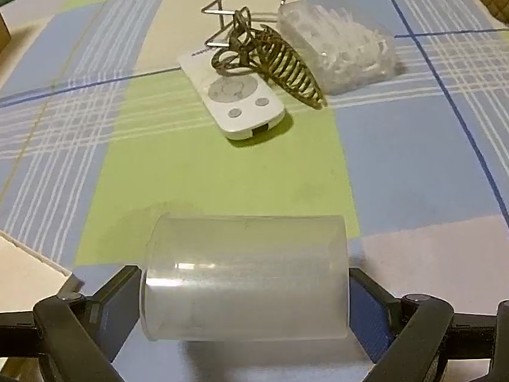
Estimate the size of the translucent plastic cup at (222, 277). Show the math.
Real size ≈ 6.2 cm
Opposite edges: (143, 277), (347, 278)
Apparent size = √((347 - 143)² + (278 - 277)²) = 204 px
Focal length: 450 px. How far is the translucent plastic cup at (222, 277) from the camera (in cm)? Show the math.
Depth = focal length · real size / apparent size = 450 · 6.2 / 204 = 13.7 cm
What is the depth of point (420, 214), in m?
0.21
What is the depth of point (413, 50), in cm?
30.7
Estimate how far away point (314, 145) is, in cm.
25.8
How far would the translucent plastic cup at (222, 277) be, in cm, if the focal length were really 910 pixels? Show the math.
Depth = focal length · real size / apparent size = 910 · 6.2 / 204 = 27.7 cm
